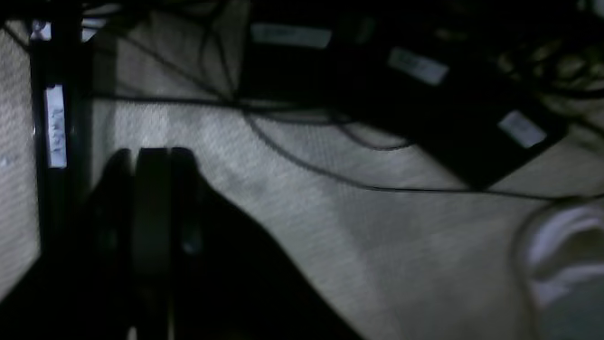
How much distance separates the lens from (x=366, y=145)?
2.191 feet

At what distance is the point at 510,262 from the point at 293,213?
0.318 metres

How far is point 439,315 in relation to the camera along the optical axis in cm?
79.0

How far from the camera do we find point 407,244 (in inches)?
28.81

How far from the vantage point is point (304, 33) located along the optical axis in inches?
23.30

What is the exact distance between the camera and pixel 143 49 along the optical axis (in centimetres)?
57.3

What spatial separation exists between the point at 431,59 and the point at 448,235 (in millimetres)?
250

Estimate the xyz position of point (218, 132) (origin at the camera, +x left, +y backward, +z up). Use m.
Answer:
(0.108, -0.629, 0.048)

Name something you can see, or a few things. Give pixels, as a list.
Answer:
- dark post (55, 122)

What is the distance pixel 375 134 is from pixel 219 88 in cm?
20.5

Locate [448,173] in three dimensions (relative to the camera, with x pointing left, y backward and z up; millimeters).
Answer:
(-179, -687, -7)

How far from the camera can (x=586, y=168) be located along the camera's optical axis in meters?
0.714

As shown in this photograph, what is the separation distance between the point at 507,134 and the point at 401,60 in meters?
0.164

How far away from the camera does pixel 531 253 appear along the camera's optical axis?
28.89 inches

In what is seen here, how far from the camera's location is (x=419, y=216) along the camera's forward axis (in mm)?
718
